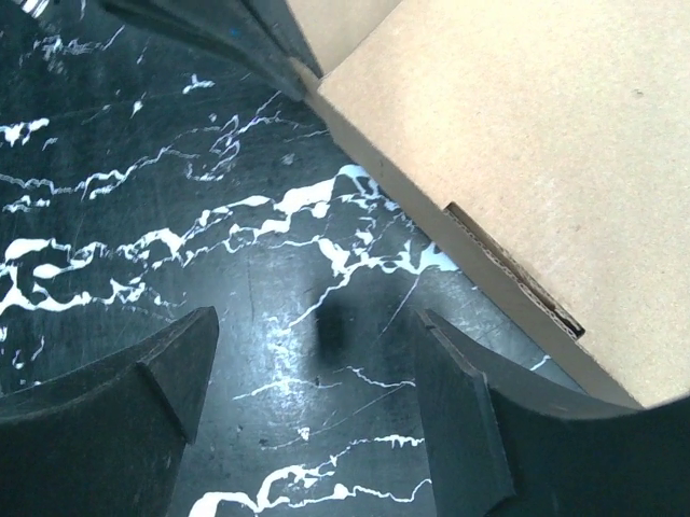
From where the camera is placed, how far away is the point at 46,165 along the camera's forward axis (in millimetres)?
247

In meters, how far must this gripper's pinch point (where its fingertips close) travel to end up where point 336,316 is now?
0.077

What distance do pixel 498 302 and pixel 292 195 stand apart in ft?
0.356

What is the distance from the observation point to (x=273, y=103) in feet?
0.768

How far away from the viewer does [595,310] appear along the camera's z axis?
0.152m

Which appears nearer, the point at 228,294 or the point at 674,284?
the point at 674,284

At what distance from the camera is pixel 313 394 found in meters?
0.224

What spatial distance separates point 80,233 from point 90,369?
18.0 cm

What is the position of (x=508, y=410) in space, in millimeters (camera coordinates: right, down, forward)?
(24, 23, 70)

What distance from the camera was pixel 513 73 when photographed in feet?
0.520

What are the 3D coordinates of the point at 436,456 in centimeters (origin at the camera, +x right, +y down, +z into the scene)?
(2.2, 4.9, 11.5)

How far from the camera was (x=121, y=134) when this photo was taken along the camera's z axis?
0.797ft

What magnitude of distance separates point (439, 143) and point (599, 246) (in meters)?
0.062

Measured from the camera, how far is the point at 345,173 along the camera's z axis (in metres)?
0.228

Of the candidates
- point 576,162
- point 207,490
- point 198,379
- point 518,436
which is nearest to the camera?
point 518,436

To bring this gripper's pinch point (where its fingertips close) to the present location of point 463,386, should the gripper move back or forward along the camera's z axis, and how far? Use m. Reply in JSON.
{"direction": "back", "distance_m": 0.057}

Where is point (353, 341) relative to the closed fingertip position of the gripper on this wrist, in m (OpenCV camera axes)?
(0.015, 0.021, 0.074)

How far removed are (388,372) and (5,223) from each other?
22.0 centimetres

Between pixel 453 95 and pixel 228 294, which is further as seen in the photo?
pixel 228 294

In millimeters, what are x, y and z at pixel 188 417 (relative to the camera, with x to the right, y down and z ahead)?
(-41, 41, 119)

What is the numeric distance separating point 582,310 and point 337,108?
0.347 ft

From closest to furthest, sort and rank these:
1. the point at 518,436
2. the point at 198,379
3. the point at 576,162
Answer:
the point at 518,436, the point at 198,379, the point at 576,162

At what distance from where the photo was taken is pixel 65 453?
6.4 centimetres

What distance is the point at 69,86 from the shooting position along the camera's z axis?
0.248m

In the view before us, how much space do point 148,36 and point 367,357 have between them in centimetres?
20.2

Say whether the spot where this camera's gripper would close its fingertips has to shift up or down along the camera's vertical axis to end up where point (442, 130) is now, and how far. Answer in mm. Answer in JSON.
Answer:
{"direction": "up", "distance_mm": 63}

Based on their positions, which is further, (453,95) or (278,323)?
(278,323)
